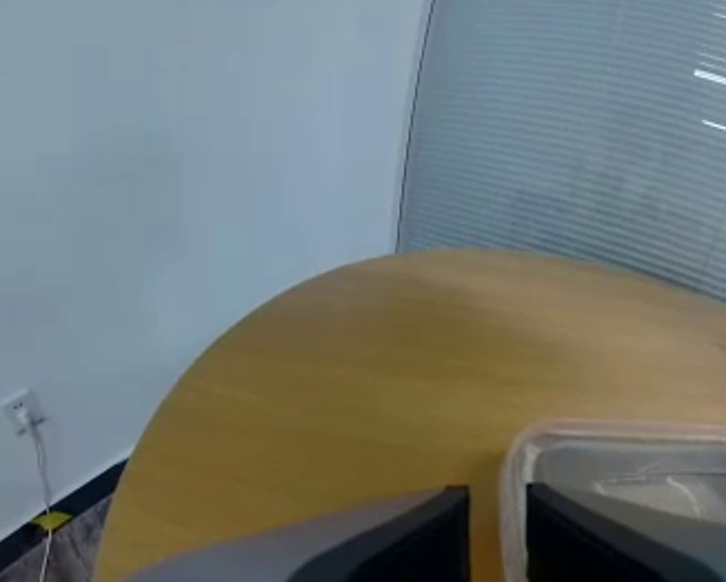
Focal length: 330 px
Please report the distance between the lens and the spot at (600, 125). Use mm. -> 586 millimeters
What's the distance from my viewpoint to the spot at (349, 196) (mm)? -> 969 millimeters
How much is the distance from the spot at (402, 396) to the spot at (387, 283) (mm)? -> 191 millimeters
